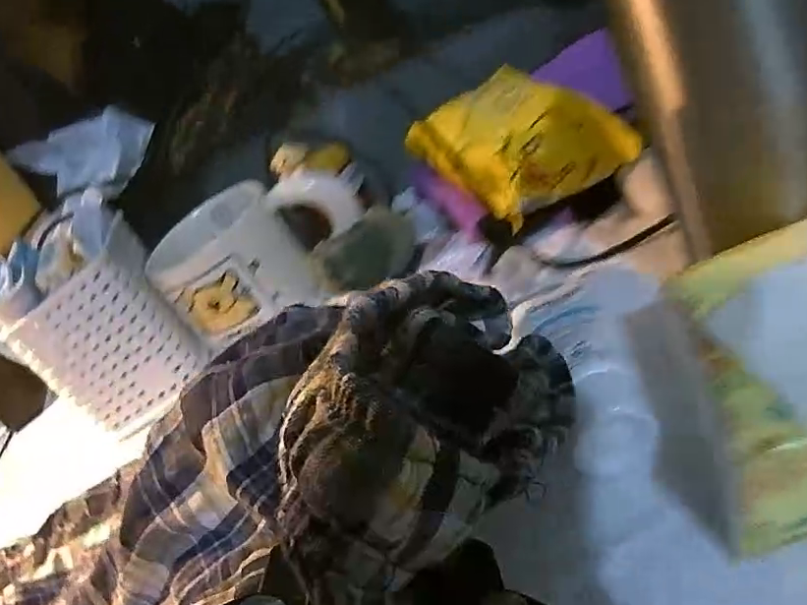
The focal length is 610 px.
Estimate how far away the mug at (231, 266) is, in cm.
38.8
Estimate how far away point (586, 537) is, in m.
0.190
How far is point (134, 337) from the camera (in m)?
0.362
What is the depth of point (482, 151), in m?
0.310
